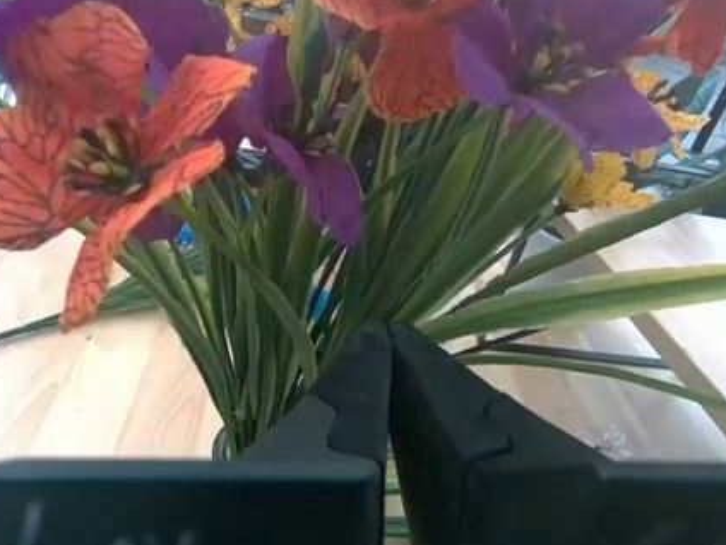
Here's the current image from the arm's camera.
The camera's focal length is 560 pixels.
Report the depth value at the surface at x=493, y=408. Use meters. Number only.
0.072
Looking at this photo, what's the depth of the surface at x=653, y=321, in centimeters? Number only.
28.1
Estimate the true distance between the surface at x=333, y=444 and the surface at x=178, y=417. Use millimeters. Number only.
313
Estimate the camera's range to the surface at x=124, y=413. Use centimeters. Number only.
33.6
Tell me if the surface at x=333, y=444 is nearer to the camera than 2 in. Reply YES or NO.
NO
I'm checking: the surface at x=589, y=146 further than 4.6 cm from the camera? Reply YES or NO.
YES
